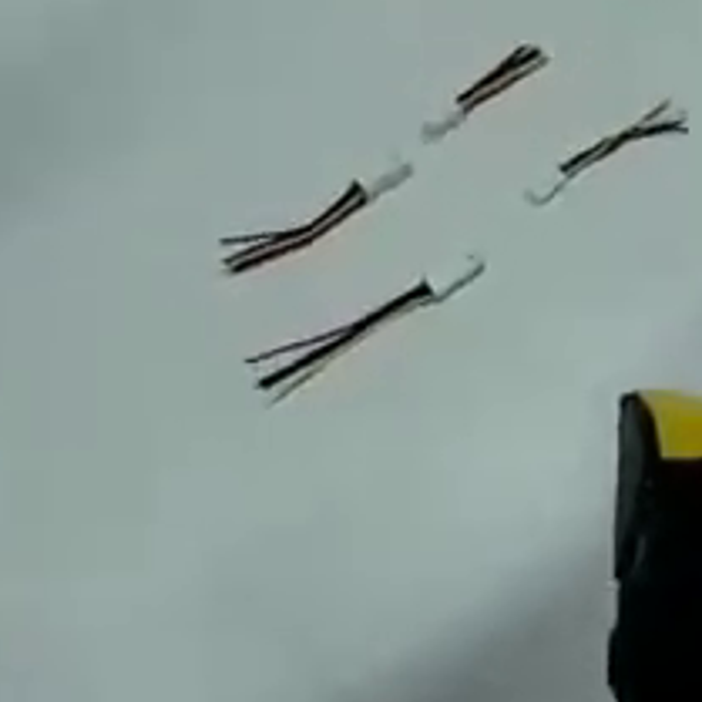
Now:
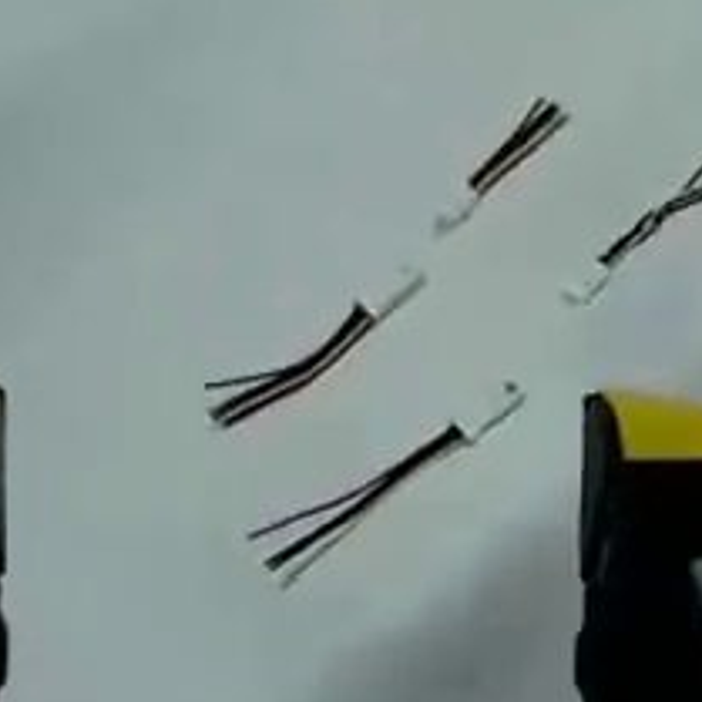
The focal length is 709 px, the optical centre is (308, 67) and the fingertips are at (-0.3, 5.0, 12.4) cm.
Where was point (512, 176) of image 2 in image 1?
[495, 99]
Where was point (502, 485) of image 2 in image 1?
[460, 337]
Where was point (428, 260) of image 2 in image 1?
[415, 156]
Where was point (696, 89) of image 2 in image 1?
[663, 48]
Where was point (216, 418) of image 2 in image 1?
[228, 265]
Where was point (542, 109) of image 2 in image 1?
[526, 51]
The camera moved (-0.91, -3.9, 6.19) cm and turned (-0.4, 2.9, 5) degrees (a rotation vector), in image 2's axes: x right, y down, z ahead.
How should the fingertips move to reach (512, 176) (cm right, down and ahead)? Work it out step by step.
In image 1: (495, 99)
Lens distortion: small
Corrected for the turn = (495, 99) rotated by (0.4, -2.9, -5) degrees = (459, 79)
Disparity in y = 79 - 176 = -97 px
Pixels from centre = 79 - 67 = 12 px
Depth = (focal length × move down - pixels from centre × move ahead) / disparity = (709 × (-3.9) - 12 × 6.19) / (-97) = (-2765.1 - 74.28) / (-97) = -2839.38 / (-97) = 29.3 cm
Right of the camera ≈ 8.8 cm
Down from the camera ≈ 4.7 cm
Offset = (right, down, depth) - fingertips = (8.8, 4.7, 29.3) - (-0.3, 5.0, 12.4) = (9.1, -0.3, 16.9) cm
Between the fingers? no
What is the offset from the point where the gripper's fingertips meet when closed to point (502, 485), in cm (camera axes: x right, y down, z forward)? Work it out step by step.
In image 1: (460, 337)
Lens distortion: too large to triangulate
Depth ≈ 19.5 cm
Right of the camera ≈ 6.3 cm
Down from the camera ≈ 13.5 cm
Offset = (right, down, depth) - fingertips = (6.3, 13.5, 19.5) - (-0.3, 5.0, 12.4) = (6.6, 8.5, 7.1) cm
Between the fingers? no
